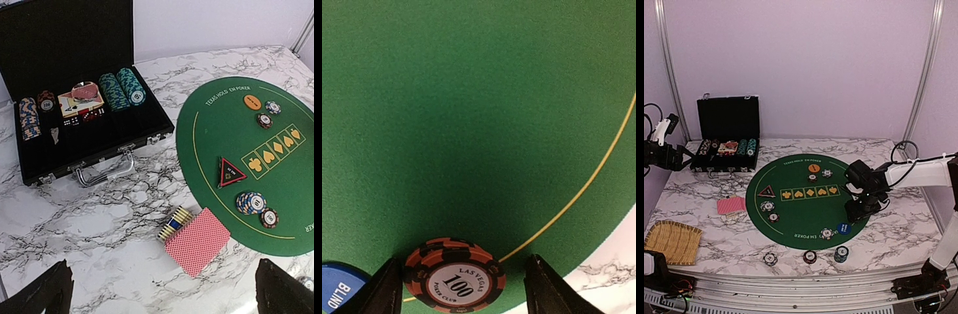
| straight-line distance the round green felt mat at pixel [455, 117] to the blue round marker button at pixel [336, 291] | 10.6 centimetres |
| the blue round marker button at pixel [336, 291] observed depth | 8.6 centimetres |
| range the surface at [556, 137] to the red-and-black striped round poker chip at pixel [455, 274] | 6.8 centimetres |
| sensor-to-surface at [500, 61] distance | 7.6 centimetres |
